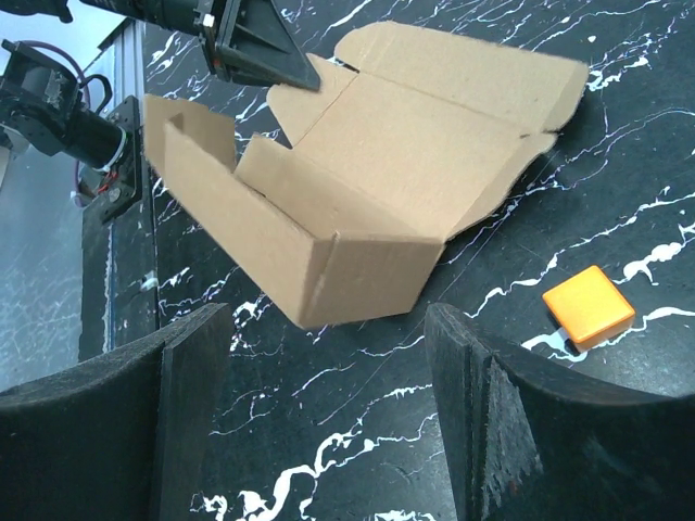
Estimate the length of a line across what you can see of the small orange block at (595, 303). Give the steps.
Real size ≈ 2.9 cm
Edge pixels: (562, 326), (617, 290)
Size in the image = √((617 − 562)² + (326 − 290)²) = 66 px
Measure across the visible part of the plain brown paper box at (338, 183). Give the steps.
Real size ≈ 23.8 cm
Edge pixels: (203, 227), (574, 108)
Size in the image = √((574 − 203)² + (227 − 108)²) = 390 px
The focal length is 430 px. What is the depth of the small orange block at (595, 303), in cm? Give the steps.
Distance from the camera = focal length × real size ÷ size in the image = 430 × 2.9 ÷ 66 = 18.9 cm
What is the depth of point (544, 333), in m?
0.230
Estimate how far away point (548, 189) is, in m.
0.255
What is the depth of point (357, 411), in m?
0.270
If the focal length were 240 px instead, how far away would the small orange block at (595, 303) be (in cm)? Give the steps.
Distance from the camera = focal length × real size ÷ size in the image = 240 × 2.9 ÷ 66 = 10.5 cm
